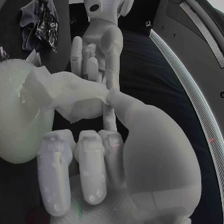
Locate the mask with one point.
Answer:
(69, 95)

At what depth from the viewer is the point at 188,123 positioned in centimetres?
89.9

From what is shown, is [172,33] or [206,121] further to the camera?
[172,33]

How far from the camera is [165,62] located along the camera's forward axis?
1.560 metres

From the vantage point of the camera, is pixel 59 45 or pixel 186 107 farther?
pixel 186 107

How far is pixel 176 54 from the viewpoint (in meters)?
1.376

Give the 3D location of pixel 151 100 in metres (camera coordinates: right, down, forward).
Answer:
(0.443, -0.110, 0.949)

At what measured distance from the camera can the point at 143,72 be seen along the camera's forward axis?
1.190 m

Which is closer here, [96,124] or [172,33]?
[96,124]

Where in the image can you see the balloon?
[9, 116]

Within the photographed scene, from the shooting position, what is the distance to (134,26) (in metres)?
2.034

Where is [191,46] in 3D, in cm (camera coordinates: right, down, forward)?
(130.5, -96.5, 100.2)

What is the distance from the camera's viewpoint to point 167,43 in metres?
1.575

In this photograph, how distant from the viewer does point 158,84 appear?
3.715ft

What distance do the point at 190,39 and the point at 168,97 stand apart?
106.2cm

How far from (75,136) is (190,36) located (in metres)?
2.056

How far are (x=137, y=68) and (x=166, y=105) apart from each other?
1.878 feet

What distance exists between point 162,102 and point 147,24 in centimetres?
221.2

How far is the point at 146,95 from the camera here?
972mm
